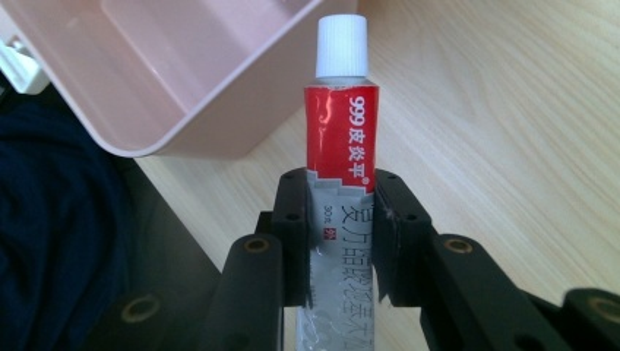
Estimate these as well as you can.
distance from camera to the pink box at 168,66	28.2 centimeters
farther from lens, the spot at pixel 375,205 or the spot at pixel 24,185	The spot at pixel 24,185
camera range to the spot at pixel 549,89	23.6 centimeters
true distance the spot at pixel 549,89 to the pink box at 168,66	30.9 centimeters
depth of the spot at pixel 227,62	27.3 centimeters
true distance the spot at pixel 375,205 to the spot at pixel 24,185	37.9 centimeters
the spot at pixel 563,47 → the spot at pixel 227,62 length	26.2 centimeters
